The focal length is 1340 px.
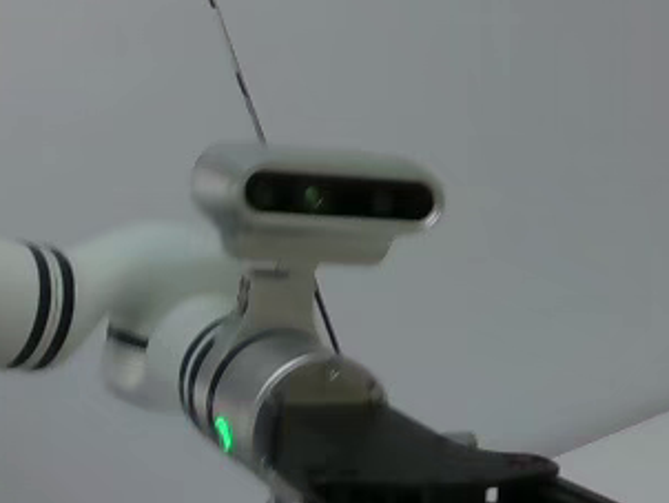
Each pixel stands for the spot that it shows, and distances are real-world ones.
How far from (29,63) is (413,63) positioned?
0.257m

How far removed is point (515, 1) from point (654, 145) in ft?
0.470

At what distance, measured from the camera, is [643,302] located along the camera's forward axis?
3.130 feet

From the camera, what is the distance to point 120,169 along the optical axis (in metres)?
0.886

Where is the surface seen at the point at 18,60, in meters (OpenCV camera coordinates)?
(-0.205, -0.124, 0.872)

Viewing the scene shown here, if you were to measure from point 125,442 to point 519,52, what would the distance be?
14.92 inches

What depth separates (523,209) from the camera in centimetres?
93.7

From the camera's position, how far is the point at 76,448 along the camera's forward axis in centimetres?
88.6

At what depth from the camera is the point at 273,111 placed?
0.903 m

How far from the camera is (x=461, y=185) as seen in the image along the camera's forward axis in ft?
3.048

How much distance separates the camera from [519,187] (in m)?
0.936

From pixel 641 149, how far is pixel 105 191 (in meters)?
0.376

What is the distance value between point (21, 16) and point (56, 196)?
119mm

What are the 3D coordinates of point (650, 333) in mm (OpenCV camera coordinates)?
(224, 58, 955)

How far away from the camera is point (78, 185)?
881 mm

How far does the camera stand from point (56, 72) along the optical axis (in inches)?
34.53

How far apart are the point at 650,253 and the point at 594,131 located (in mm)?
96

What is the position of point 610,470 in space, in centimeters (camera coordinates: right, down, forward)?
(17.8, 14.1, 86.9)
